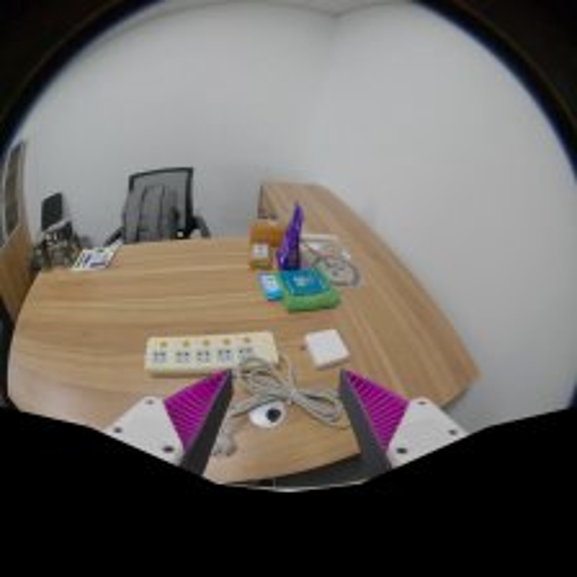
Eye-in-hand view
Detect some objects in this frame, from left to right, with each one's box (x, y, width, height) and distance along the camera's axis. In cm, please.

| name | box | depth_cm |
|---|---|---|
| black office chair | [103, 167, 108, 78] | 103.7 |
| gray backpack | [124, 183, 54, 62] | 94.9 |
| white power strip | [144, 332, 134, 42] | 38.8 |
| blue packet | [260, 273, 23, 28] | 58.9 |
| purple snack bag | [276, 203, 28, 67] | 65.0 |
| green package | [276, 265, 64, 47] | 59.0 |
| blue packet | [278, 268, 52, 28] | 60.9 |
| white power adapter | [304, 330, 46, 38] | 46.8 |

